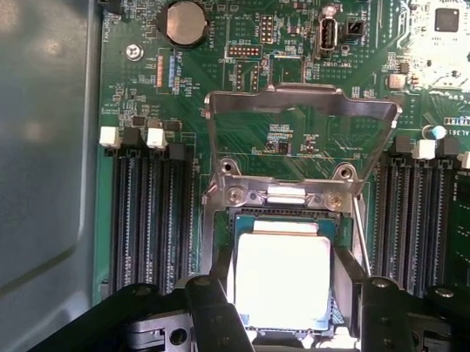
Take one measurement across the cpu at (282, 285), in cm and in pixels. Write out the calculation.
Physical size ≈ 4.4 cm
Edge pixels: (280, 328), (285, 235)
Apparent size = sqrt((285 - 280)^2 + (328 - 235)^2) = 93 px
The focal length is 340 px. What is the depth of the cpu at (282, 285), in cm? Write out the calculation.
Depth = focal length * physical size / apparent size = 340 * 4.4 / 93 = 16.1 cm
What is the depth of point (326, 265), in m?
0.156
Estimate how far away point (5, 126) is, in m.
0.108
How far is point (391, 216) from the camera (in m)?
0.160
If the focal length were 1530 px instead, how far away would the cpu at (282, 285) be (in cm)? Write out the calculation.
Depth = focal length * physical size / apparent size = 1530 * 4.4 / 93 = 72.4 cm
